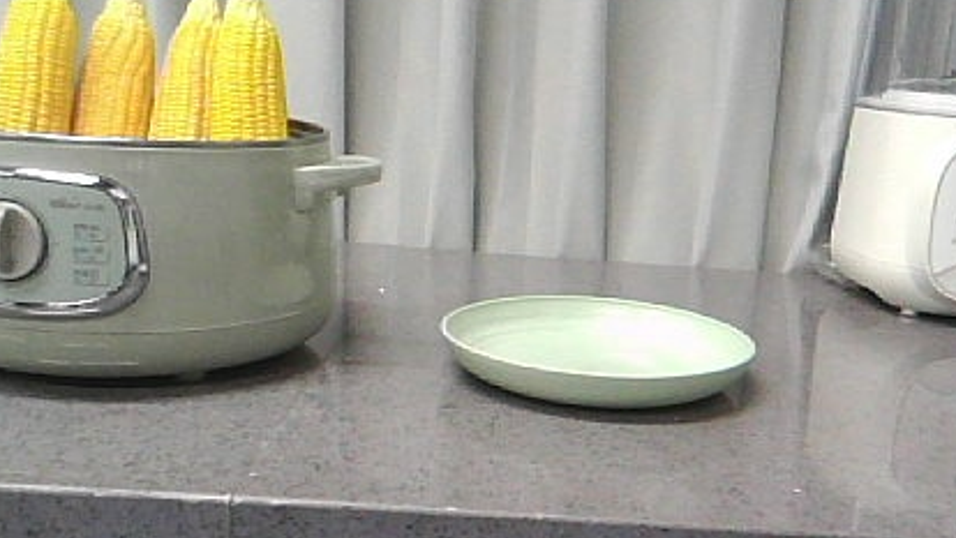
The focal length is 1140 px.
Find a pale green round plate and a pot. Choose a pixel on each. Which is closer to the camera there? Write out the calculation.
Pale green round plate: pixel (589, 352), depth ~ 75.9 cm
Pot: pixel (61, 255), depth ~ 57.7 cm
Depths: 57.7 < 75.9
Closer: pot
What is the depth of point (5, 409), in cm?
59.1
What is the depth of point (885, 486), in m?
0.585
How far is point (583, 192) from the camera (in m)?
1.099
